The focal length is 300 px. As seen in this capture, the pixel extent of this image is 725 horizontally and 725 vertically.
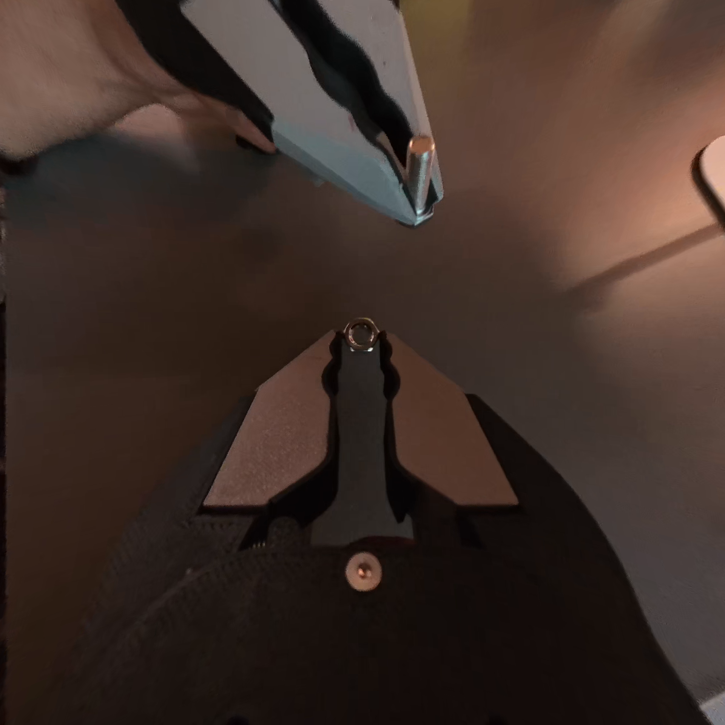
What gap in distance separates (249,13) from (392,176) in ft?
0.225

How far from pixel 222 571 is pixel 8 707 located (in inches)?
8.22

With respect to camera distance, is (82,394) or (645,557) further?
(82,394)

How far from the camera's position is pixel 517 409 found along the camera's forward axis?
6.71 inches

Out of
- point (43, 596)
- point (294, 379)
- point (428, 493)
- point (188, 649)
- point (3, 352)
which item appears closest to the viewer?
point (188, 649)

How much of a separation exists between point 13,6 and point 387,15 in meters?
0.182

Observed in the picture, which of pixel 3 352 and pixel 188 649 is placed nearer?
pixel 188 649

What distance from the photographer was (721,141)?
206 mm

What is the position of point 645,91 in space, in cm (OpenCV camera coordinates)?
(20.7, -19.8, 22.2)

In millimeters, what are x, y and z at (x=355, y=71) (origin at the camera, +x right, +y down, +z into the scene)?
(-3, -114, 119)

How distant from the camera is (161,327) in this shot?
0.183 meters

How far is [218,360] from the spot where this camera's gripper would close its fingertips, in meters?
0.089

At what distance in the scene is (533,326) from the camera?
18.2 centimetres

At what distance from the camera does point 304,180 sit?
207 millimetres

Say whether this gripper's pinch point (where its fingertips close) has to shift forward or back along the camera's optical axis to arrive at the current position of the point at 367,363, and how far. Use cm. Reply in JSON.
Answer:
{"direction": "forward", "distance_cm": 2.4}

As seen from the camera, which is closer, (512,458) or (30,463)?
(512,458)

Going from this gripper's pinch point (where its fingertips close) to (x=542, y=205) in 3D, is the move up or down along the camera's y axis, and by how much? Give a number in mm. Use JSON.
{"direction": "up", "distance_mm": 90}

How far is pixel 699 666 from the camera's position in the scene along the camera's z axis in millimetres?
141

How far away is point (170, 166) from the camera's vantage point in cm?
21.0

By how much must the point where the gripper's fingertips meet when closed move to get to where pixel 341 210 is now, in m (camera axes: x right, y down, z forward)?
(-0.013, -0.087, 0.048)

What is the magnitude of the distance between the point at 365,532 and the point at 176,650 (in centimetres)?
12.8

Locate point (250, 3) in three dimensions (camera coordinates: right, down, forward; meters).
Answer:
(-0.037, -0.120, 0.102)

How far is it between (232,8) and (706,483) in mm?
294

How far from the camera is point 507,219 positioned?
0.199 meters

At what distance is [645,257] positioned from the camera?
19.1 centimetres

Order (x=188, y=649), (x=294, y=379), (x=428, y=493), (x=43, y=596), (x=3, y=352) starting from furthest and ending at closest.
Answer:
1. (x=3, y=352)
2. (x=43, y=596)
3. (x=294, y=379)
4. (x=428, y=493)
5. (x=188, y=649)

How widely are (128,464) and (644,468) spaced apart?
27.7 cm
